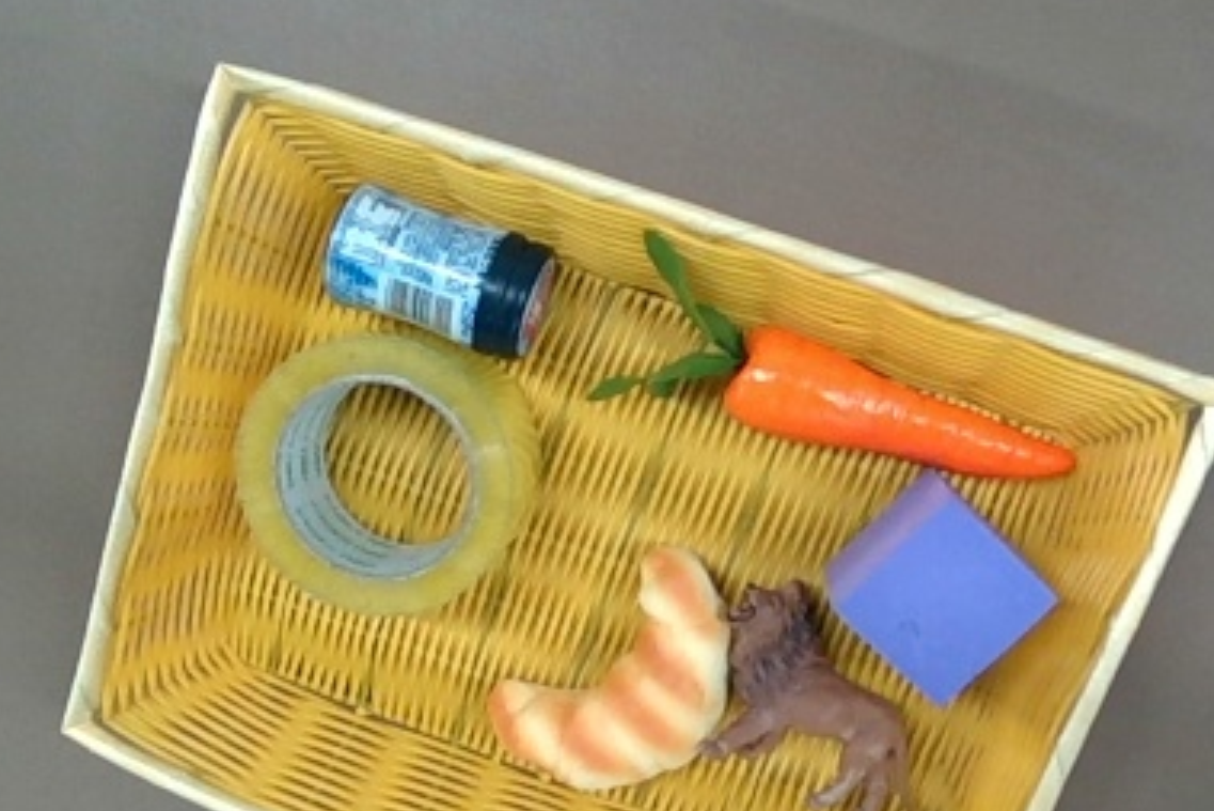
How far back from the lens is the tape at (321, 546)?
19.6 in
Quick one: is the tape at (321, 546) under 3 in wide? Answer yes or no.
no
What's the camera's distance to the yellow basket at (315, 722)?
21.5 in
